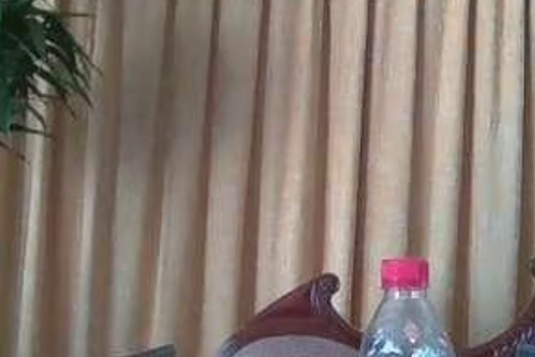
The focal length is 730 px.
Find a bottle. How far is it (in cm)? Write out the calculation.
Pixel: (407, 341)
Opposite edges: (363, 341), (451, 341)
Size in the image = 451 − 363 = 88 px
Physical size ≈ 5.8 cm
Distance = focal length × physical size / size in the image = 730 × 5.8 / 88 = 48.1 cm
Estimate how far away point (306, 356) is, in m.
1.811
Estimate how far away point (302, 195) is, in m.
2.432
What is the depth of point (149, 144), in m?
2.485
